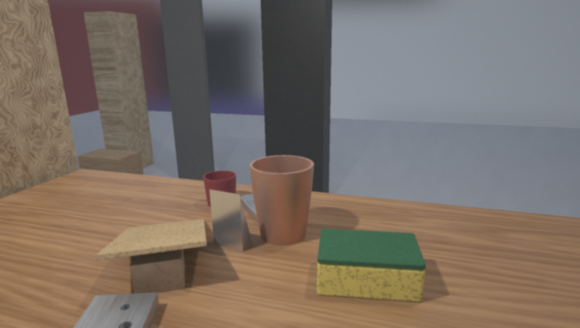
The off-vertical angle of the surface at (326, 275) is 0 deg.
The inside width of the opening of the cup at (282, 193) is 7.2 cm.
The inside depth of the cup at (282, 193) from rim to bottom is 9.3 cm.
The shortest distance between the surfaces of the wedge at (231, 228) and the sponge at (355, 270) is 9.2 cm.
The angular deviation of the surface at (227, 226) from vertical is 0 deg.
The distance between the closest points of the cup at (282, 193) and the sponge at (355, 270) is 4.4 cm.
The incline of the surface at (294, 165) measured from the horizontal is 87 deg.
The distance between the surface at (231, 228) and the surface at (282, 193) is 7.6 cm.
